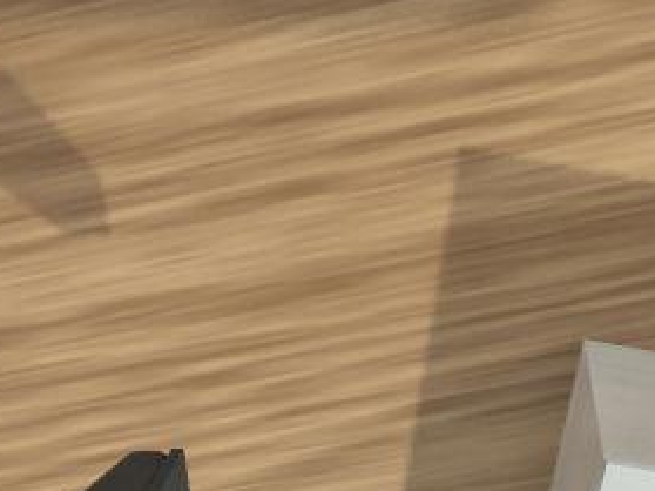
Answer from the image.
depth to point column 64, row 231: 7 in
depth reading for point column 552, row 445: 7 in
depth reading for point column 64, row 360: 7 in
